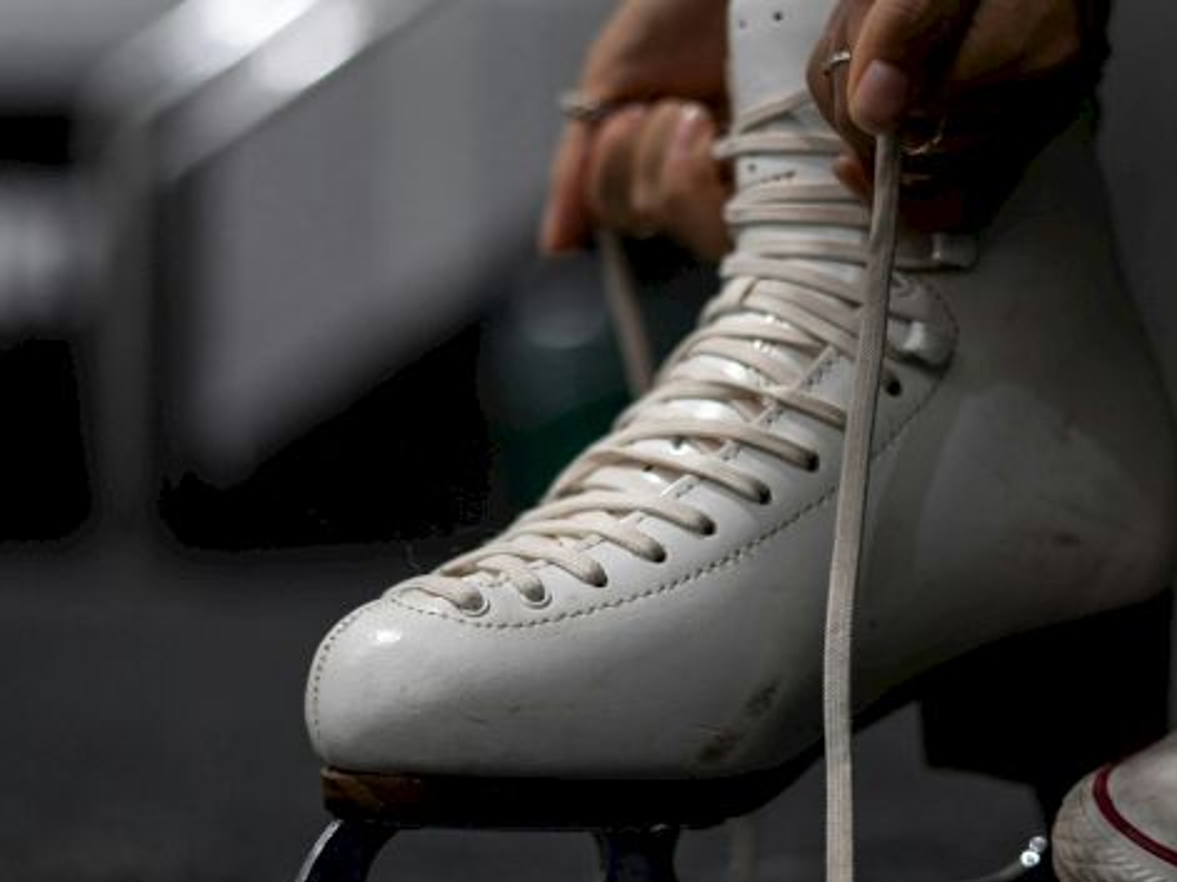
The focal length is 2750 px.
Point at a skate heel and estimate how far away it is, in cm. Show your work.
Location: (1055, 700)
Opposite edges: (925, 750), (1170, 655)
Size in pixels = √((1170 - 925)² + (750 - 655)²) = 263 px
True size ≈ 7.6 cm
Depth = focal length · true size / size in pixels = 2750 · 7.6 / 263 = 79.5 cm
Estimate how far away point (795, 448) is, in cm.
72.7
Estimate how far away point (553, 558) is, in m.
0.704
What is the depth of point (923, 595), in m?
0.746
